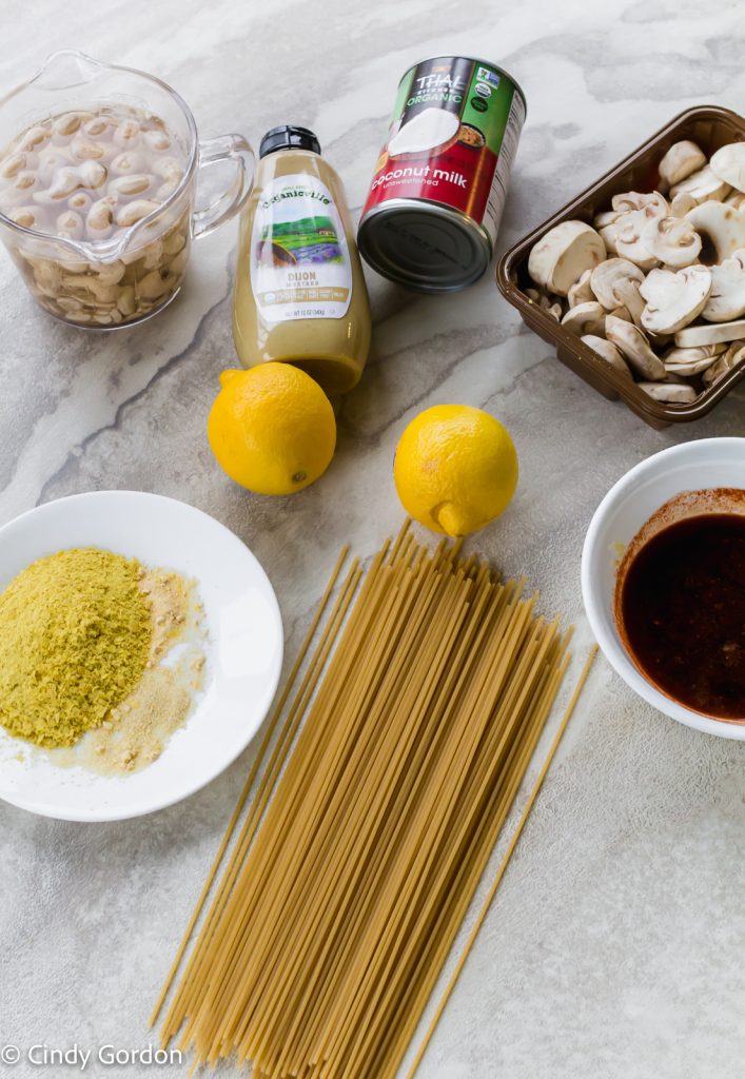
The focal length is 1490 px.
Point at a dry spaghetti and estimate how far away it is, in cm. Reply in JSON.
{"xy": [370, 821], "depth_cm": 74.8}
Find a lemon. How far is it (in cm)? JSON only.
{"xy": [454, 468], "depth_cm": 73.2}
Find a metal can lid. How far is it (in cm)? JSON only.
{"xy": [424, 246], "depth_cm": 80.3}
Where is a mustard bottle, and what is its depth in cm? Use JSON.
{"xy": [300, 267], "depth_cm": 77.7}
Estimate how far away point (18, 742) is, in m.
0.756
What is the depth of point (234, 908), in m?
0.752
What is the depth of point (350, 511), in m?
0.811
